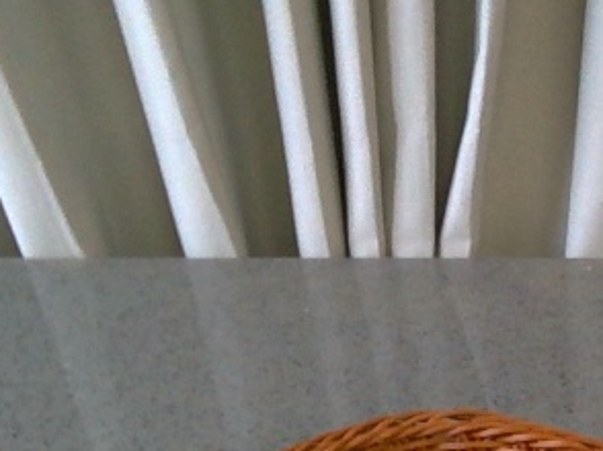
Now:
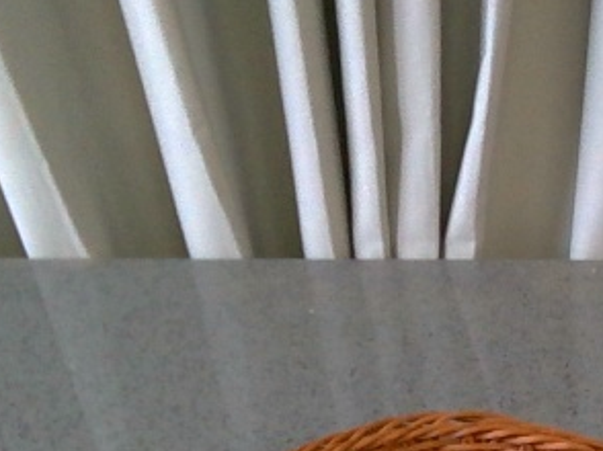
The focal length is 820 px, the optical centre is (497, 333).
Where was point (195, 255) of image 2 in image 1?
[190, 254]
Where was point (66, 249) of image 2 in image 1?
[61, 248]
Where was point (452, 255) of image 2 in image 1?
[447, 253]
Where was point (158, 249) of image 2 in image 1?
[153, 248]
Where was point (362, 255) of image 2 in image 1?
[356, 253]
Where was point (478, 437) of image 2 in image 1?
[473, 435]
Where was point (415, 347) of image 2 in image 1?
[410, 345]
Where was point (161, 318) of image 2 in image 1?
[155, 318]
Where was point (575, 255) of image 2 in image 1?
[570, 253]
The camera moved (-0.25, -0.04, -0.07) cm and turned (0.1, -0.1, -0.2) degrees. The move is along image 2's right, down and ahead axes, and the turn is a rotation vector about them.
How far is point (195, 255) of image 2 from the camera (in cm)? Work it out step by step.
Same point in image 1: (190, 254)
Lens distortion: small
Corrected for the turn = (190, 254) rotated by (-0.1, 0.1, 0.2) degrees = (192, 254)
Parallax in x = 192 - 195 = -3 px, too small to triangulate
Depth by eye ≈ 67.9 cm
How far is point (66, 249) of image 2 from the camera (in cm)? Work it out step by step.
Same point in image 1: (61, 248)
Lens distortion: small
Corrected for the turn = (61, 248) rotated by (-0.1, 0.1, 0.2) degrees = (63, 248)
Parallax in x = 63 - 66 = -3 px, too small to triangulate
Depth by eye ≈ 67.3 cm
